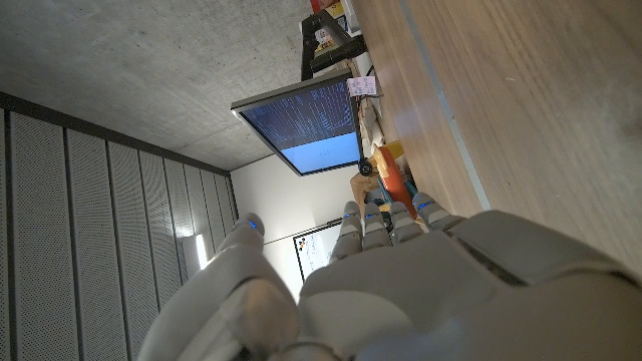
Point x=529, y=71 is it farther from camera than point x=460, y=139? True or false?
false

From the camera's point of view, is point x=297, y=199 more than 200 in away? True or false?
false

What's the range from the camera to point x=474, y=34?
around 7.0 in

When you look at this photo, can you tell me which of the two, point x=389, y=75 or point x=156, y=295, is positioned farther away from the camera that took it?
point x=156, y=295

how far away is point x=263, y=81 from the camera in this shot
around 59.0 in

